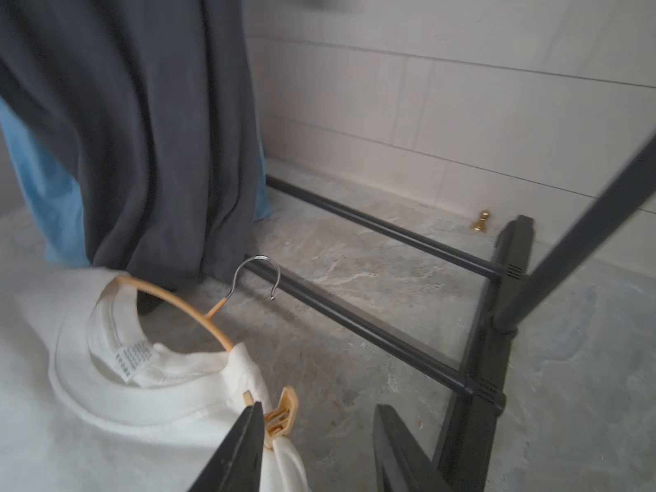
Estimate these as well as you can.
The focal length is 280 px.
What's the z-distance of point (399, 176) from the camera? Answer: Looks like 493 mm.
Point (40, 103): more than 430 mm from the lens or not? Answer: no
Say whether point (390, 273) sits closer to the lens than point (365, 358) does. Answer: no
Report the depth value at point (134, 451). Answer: 173 mm, roughly.
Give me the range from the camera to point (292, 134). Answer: Its depth is about 544 mm.
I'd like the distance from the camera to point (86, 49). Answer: Roughly 264 mm from the viewpoint.
